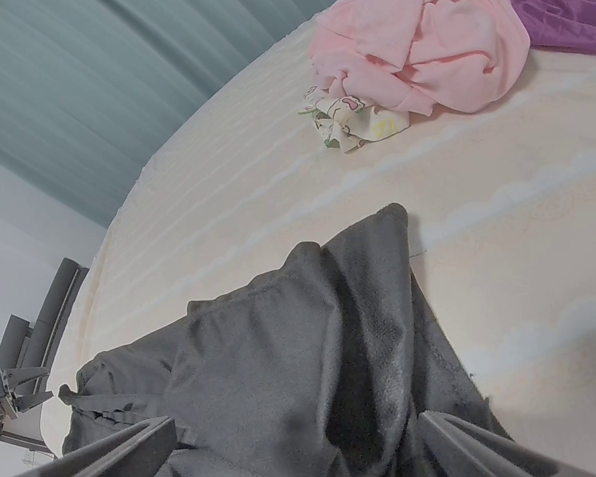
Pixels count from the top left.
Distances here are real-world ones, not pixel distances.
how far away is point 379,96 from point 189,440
Approx. 0.309m.
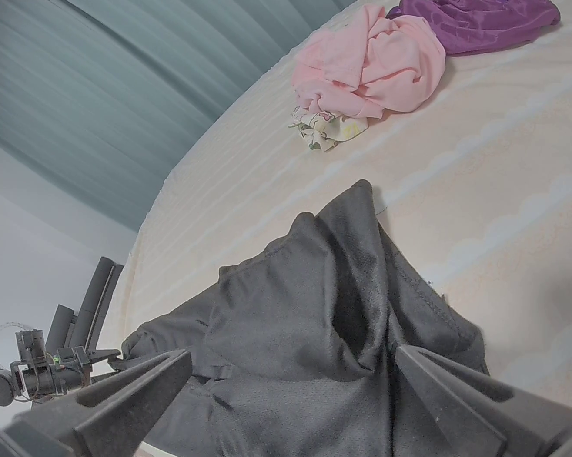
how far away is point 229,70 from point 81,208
Approx. 2.096m.
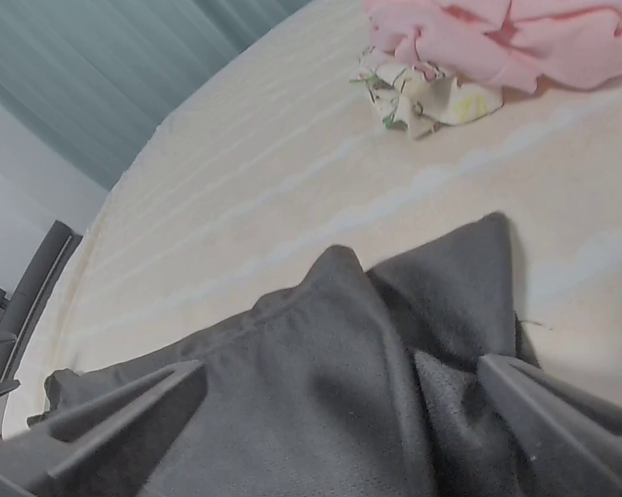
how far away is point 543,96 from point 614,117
Approx. 0.045m.
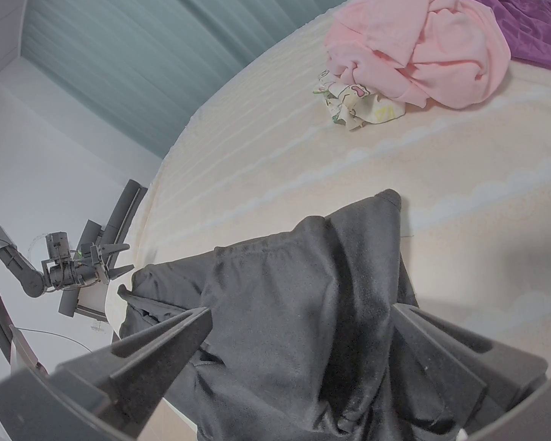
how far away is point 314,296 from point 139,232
Approx. 0.749m.
